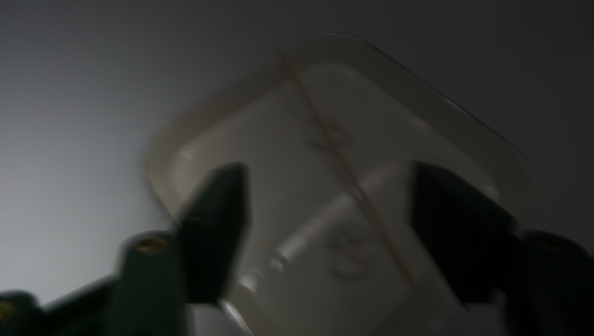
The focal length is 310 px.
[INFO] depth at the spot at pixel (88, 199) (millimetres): 156
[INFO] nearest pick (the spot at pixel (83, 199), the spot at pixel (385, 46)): spot at pixel (83, 199)
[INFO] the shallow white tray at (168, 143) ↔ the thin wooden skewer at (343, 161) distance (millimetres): 93
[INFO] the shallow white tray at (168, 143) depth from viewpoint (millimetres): 158
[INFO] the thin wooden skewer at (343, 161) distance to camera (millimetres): 165
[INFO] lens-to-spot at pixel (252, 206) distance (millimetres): 153
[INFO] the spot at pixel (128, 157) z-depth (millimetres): 168
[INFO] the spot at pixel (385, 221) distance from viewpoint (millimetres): 149
